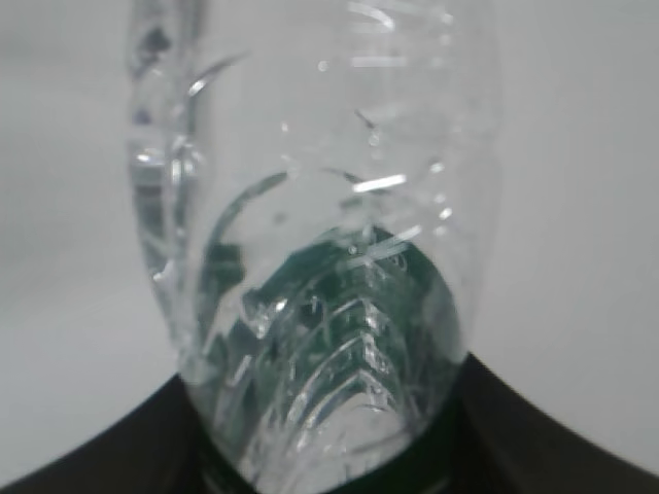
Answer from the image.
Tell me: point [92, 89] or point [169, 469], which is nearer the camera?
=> Point [169, 469]
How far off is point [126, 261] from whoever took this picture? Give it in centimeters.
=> 32.3 cm
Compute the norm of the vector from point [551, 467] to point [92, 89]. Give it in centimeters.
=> 29.2 cm
